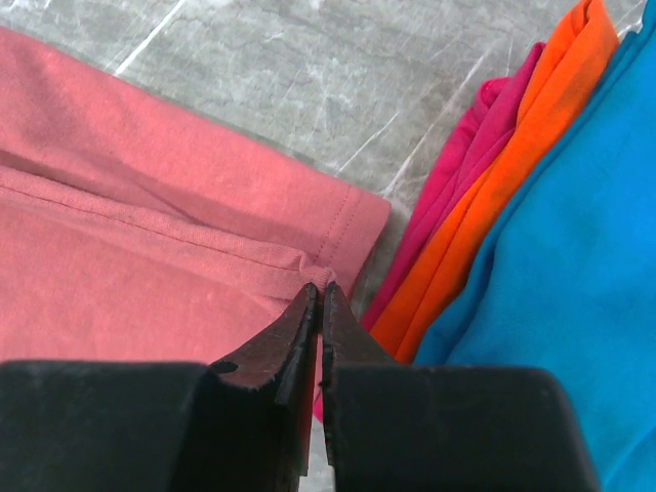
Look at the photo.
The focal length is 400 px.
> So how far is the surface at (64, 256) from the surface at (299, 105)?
116 mm
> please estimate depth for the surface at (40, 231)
158 mm
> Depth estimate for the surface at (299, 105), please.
177 mm
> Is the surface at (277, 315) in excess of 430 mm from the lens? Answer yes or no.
No
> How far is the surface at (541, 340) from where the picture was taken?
140 mm
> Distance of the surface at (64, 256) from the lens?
162 mm
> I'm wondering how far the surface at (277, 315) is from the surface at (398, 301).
55 mm
